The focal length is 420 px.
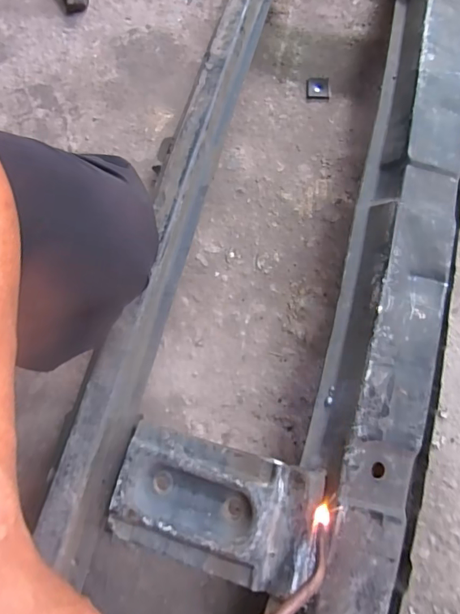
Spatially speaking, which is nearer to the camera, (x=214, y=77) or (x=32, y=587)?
(x=32, y=587)

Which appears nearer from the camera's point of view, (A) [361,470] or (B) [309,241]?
(A) [361,470]

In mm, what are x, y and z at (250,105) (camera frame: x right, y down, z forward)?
(32, -305, 567)

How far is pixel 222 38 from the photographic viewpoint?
1.586 feet

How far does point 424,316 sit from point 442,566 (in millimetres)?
271

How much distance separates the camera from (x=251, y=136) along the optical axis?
1.853 feet

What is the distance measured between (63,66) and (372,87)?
1.582 ft

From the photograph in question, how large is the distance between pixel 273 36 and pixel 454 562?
0.710 m

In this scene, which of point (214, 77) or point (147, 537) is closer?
point (147, 537)

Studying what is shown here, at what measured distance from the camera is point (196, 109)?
1.567 feet

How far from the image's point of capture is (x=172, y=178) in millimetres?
473

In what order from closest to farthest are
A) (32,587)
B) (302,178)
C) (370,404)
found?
(32,587)
(370,404)
(302,178)

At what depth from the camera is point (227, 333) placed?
545 millimetres

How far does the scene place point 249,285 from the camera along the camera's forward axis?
548 mm

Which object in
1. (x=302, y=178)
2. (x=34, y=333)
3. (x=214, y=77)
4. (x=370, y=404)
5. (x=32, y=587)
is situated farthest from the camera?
(x=302, y=178)

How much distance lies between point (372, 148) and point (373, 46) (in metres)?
0.240

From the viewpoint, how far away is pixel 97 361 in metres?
0.462

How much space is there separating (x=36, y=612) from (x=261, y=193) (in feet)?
1.472

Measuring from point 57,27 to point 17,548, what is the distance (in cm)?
69.2

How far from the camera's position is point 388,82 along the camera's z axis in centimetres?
45.8

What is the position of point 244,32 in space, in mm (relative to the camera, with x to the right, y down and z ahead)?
(20, -378, 495)

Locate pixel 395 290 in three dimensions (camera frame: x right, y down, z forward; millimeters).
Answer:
(168, -23, 413)

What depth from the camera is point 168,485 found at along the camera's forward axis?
443 millimetres
